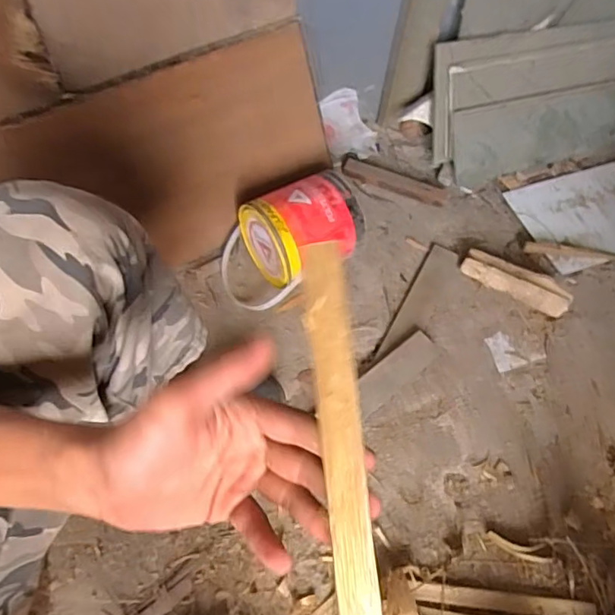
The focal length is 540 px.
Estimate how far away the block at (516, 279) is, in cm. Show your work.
Edge pixels: (463, 257), (569, 309)
Physical span ~ 21.4 cm
Span in pixels = sqrt((569 - 463)**2 + (309 - 257)**2) = 118 px
Distance = focal length * physical span / span in pixels = 540 * 21.4 / 118 = 97.9 cm
